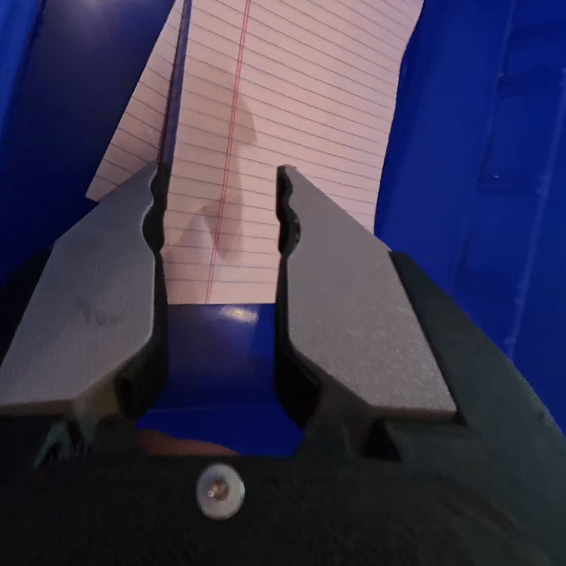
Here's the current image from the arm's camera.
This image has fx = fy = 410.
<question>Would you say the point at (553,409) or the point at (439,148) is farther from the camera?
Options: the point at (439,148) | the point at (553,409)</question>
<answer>the point at (439,148)</answer>
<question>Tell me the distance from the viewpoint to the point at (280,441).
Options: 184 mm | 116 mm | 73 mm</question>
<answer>184 mm</answer>
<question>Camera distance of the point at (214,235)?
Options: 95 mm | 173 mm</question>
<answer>173 mm</answer>
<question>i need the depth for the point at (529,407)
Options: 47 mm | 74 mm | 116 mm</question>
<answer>74 mm</answer>
